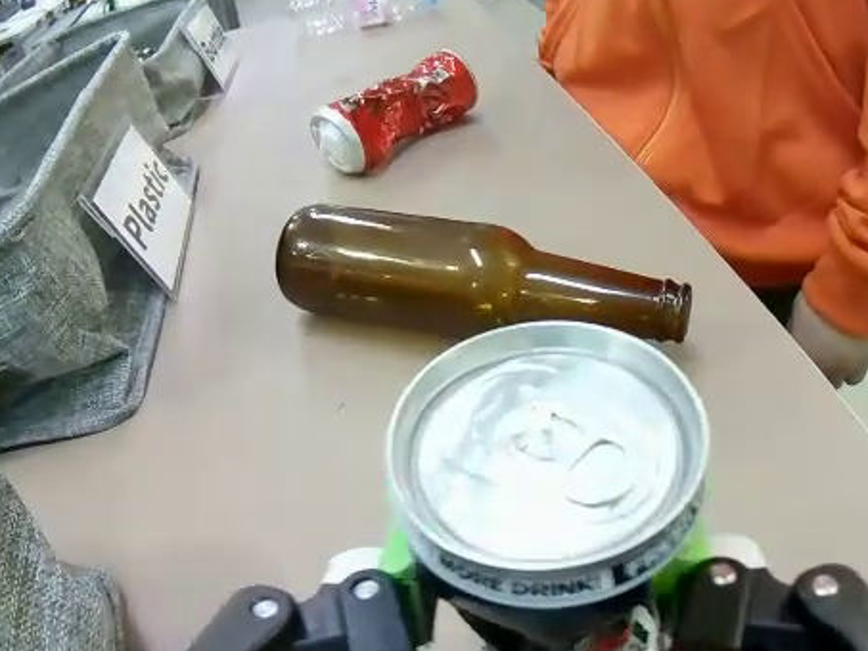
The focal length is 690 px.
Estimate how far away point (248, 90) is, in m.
0.617
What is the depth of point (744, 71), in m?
0.470
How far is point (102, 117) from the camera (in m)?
0.334
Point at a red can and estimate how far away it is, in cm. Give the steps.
Location: (393, 112)
Edge pixels: (381, 82), (410, 141)
Span in pixels = √((410 - 381)² + (141 - 82)²) = 66 px
True span ≈ 4.7 cm
Distance from the camera = focal length · true span / span in pixels = 690 · 4.7 / 66 = 49.1 cm
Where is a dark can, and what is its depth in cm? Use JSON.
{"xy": [547, 460], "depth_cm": 10.4}
